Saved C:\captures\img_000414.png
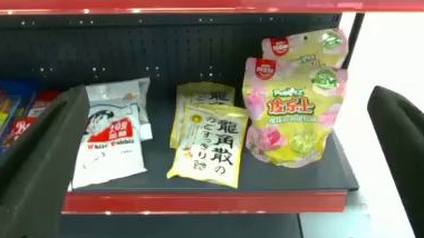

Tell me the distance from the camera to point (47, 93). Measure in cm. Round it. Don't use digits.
Eighty-three centimetres.
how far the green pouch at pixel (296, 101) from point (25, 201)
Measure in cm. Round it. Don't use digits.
Fifty-nine centimetres.
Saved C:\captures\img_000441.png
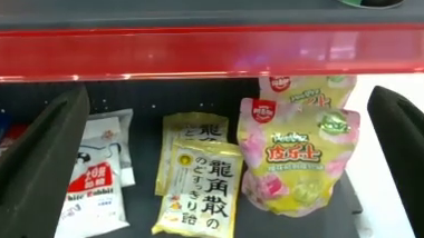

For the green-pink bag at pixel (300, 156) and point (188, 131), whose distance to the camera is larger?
Point (188, 131).
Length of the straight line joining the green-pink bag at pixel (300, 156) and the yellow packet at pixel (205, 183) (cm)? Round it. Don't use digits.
Seventeen centimetres.
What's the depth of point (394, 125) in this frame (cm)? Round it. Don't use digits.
Eleven centimetres.
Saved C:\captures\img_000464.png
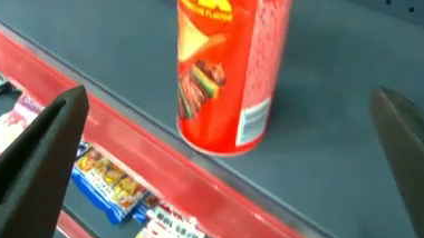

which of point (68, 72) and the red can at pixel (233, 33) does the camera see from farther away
Point (68, 72).
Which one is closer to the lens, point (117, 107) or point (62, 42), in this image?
Point (117, 107).
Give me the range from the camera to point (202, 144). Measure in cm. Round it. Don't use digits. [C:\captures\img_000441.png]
Sixty-eight centimetres.
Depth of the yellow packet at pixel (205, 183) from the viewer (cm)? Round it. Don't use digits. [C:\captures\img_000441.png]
Sixty-three centimetres.
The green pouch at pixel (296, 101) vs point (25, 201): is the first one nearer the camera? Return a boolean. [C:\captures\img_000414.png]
False
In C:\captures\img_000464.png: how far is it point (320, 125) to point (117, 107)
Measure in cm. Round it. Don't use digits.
Fifteen centimetres.
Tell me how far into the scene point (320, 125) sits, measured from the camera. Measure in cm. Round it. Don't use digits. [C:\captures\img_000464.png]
Twenty-seven centimetres.
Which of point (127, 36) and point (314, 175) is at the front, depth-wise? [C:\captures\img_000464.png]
Point (314, 175).
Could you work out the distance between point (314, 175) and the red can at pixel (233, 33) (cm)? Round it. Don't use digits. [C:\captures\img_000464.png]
Eleven centimetres.
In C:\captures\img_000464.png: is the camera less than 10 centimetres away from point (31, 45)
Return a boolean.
False
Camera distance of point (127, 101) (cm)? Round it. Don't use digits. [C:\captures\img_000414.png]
Seventy-five centimetres.
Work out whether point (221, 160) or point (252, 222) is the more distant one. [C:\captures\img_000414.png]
Point (252, 222).
